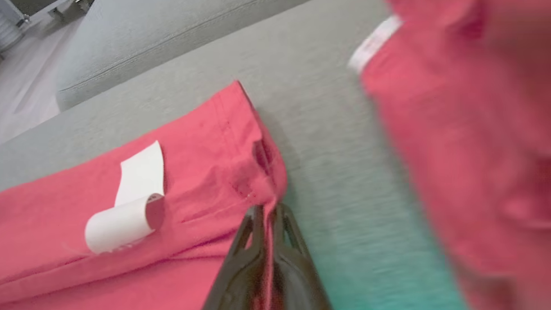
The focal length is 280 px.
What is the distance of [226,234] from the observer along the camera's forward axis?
109mm

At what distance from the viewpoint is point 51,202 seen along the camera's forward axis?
15.6cm

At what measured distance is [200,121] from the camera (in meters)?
0.153

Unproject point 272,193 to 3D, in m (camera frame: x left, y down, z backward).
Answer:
(0.001, 0.015, -0.108)

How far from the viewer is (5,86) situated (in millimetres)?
1739

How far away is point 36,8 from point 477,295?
2.844 m

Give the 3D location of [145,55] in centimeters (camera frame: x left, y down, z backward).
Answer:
(18.5, -14.1, -40.8)

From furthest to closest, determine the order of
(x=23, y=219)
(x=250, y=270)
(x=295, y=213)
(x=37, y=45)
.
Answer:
(x=37, y=45), (x=23, y=219), (x=295, y=213), (x=250, y=270)

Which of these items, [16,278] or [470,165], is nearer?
[470,165]

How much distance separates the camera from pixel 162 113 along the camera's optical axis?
0.191 meters

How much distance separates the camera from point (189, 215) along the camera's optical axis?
0.118 m

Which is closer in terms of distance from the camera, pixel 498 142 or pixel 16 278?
pixel 498 142

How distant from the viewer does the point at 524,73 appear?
0.068 meters

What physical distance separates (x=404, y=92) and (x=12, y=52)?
320.8 cm

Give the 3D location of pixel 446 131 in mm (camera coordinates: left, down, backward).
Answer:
(-49, -7, -83)

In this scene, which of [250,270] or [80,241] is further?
[80,241]

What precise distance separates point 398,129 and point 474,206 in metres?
0.031

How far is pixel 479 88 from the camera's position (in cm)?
7.8

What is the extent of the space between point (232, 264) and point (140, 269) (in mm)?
69

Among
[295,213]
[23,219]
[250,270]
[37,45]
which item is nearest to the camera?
[250,270]

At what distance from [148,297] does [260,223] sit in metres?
0.061

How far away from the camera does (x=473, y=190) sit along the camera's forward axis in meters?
0.076

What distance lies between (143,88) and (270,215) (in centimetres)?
19.2
